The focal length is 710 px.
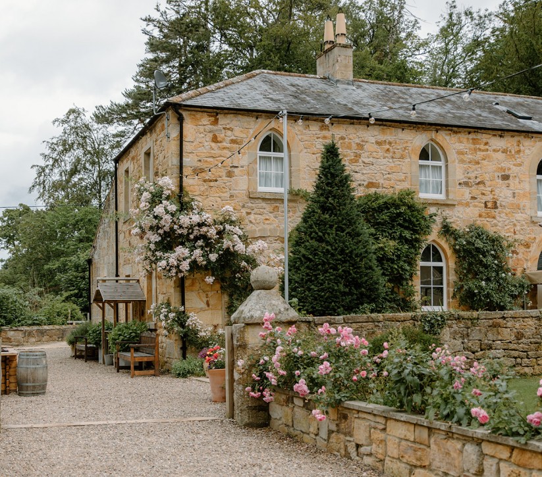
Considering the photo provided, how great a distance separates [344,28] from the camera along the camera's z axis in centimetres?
1825

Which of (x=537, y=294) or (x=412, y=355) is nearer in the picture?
(x=412, y=355)

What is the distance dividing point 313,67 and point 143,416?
883 inches

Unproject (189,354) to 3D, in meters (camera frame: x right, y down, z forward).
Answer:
(-1.64, 2.35, 14.32)

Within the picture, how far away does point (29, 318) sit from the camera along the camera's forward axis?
25922 mm

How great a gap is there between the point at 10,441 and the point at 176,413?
226 cm

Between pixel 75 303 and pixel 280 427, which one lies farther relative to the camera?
pixel 75 303

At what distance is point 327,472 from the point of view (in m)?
5.86

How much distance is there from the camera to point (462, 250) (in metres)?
16.3

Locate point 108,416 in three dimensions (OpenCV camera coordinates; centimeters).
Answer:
(-204, 225, 889)

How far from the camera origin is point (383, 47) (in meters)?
33.1

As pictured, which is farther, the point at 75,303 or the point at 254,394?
the point at 75,303

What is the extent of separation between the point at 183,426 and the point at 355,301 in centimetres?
590

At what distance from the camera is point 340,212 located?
44.4 ft

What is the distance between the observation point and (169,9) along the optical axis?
31.8 meters

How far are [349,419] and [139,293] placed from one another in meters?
10.5

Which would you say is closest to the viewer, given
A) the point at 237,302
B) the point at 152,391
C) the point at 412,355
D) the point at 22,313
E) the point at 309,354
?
the point at 412,355

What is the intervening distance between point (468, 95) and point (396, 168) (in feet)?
16.1

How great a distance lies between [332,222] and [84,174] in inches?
1059

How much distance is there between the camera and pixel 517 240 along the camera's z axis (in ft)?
56.0

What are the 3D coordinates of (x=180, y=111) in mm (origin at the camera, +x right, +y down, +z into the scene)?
(-1864, -2625, 14578)

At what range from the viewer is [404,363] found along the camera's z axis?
18.7 ft

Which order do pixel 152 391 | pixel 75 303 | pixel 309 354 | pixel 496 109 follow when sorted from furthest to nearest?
pixel 75 303, pixel 496 109, pixel 152 391, pixel 309 354
